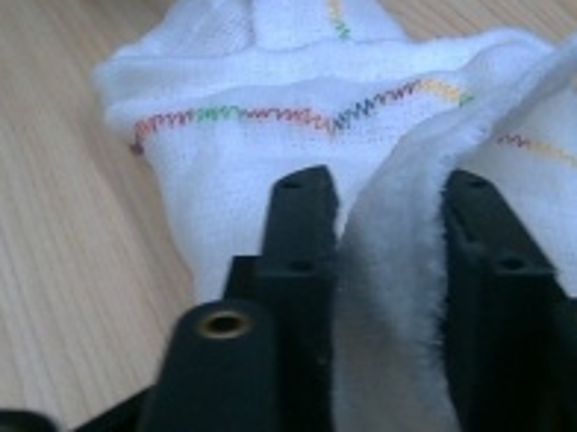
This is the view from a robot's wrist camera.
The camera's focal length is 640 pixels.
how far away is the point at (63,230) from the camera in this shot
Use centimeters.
about 17.3 cm
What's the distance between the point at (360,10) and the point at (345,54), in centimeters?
about 3.0 cm
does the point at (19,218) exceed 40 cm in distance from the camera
nope
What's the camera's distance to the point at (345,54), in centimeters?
about 17.3 cm
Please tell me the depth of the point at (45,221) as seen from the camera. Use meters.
about 0.174 m
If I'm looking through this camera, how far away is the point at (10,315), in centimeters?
about 16.1 cm
